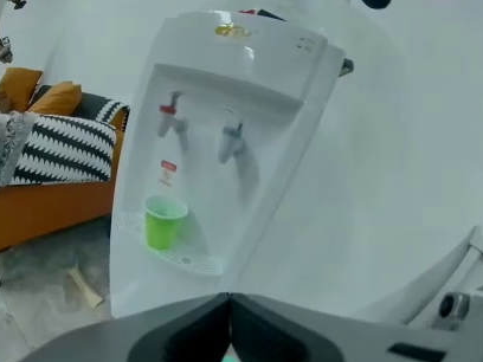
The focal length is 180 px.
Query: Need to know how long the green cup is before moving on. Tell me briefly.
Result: I'd guess 0.090 meters.
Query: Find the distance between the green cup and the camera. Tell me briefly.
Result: Somewhere near 0.258 meters.
